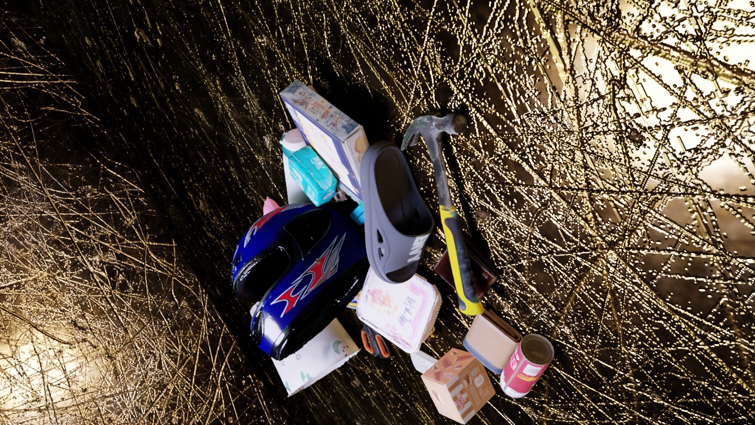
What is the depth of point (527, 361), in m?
0.847
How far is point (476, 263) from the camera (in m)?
0.890
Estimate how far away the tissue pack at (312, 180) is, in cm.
101.5
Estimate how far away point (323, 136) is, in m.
0.909
